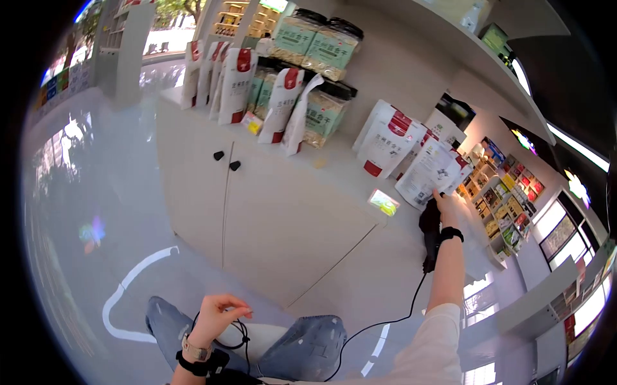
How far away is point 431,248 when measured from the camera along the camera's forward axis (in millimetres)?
422

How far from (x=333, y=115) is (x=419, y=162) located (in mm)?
281

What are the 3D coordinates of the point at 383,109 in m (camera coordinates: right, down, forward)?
(0.176, -0.254, 0.514)

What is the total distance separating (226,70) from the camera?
334mm

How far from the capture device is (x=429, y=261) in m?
0.407

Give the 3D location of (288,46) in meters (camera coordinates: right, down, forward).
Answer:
(-0.099, -0.437, 0.445)

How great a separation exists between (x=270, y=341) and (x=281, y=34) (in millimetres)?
993

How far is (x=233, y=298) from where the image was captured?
10.55 inches

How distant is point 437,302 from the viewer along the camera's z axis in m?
0.292

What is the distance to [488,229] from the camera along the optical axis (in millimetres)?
2868

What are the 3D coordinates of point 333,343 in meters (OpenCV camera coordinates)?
(0.035, 0.498, 0.532)

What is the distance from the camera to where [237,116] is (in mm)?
460

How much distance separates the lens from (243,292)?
2.984ft

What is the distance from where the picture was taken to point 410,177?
21.43 inches

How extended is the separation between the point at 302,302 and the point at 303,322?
0.398ft

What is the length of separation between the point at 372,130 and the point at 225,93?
0.412m
